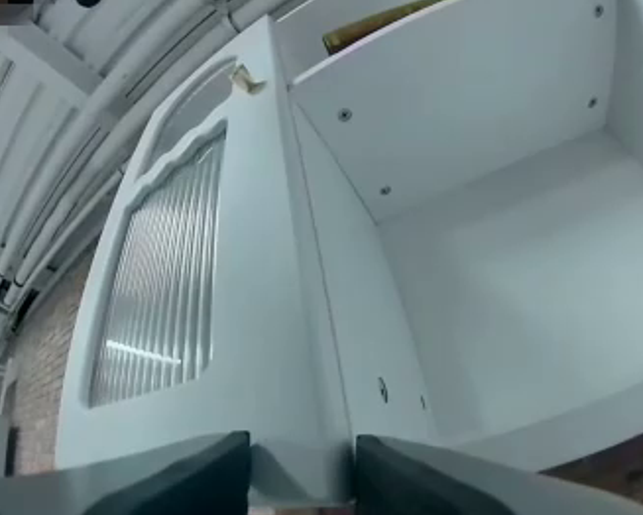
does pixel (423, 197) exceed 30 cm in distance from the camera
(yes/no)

Yes

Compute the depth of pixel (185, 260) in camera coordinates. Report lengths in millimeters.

Relative to the camera, pixel (185, 260) sits at a depth of 189 mm.

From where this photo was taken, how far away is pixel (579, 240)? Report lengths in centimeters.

The range from the camera to pixel (579, 240) is 29.7 cm.

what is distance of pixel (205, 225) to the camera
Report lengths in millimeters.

In this image, the depth of pixel (205, 225) is roughly 198 mm.

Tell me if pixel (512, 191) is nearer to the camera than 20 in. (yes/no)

Yes

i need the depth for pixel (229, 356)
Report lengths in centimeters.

Relative to the camera, pixel (229, 356) sits at a depth of 12.2 cm.

